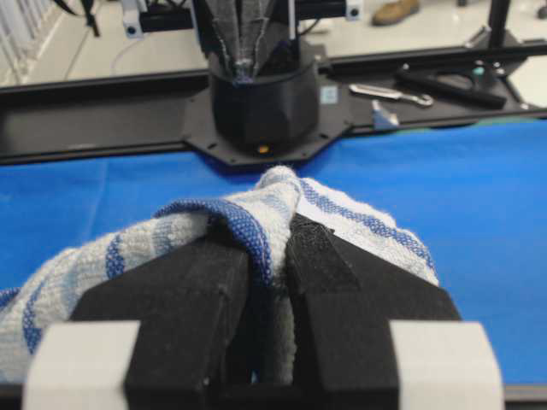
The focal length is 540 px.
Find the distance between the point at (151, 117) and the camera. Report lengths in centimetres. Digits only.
72.1
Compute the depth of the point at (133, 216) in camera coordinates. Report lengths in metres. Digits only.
0.561
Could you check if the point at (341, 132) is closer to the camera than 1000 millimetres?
Yes.
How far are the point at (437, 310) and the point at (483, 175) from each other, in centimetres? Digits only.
52.9
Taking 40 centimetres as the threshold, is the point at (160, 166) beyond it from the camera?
Yes.
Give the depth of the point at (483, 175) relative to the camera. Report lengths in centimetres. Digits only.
56.0
